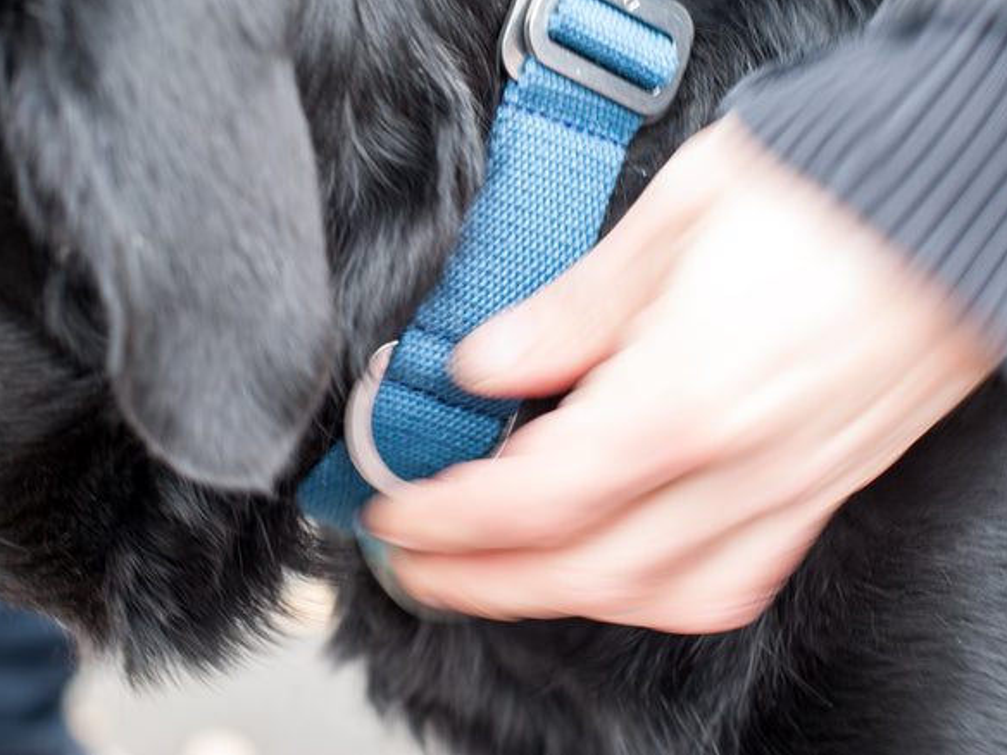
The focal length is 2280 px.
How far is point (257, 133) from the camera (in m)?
0.44
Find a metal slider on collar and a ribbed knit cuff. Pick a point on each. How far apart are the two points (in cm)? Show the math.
Metal slider on collar: pixel (578, 62), depth ≈ 47.7 cm
Ribbed knit cuff: pixel (992, 169), depth ≈ 41.8 cm
Offset across the image ≈ 7.5 cm
Depth offset = 47.7 - 41.8 = 5.9 cm
Distance = √(offset across the image² + depth offset²) = √(7.5² + 5.9²) = 9.5 cm
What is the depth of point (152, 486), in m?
0.53
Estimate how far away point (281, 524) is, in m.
0.53
